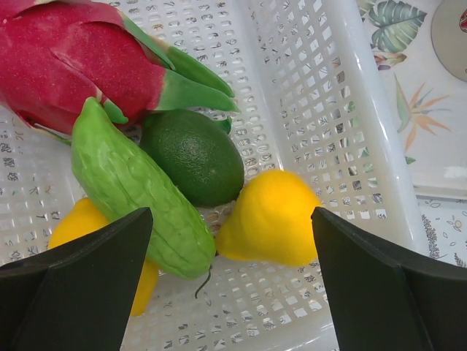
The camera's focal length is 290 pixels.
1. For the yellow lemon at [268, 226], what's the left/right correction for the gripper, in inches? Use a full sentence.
The lateral offset of the yellow lemon at [268, 226] from the gripper fingertips is 0.9 inches right.
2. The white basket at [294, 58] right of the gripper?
Yep.
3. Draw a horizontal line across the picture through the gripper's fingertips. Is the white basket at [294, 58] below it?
Nope.
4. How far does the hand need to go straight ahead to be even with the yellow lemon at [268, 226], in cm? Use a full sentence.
In the gripper's forward direction, the gap from the tips to the yellow lemon at [268, 226] measures 1.6 centimetres.
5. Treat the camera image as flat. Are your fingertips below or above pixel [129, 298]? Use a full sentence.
The fingertips appear above pixel [129, 298] in the camera image.
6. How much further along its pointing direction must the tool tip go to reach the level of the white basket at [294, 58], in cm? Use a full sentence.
Only counting the approach direction, the white basket at [294, 58] is forward of the fingertip plane by 13.7 centimetres.
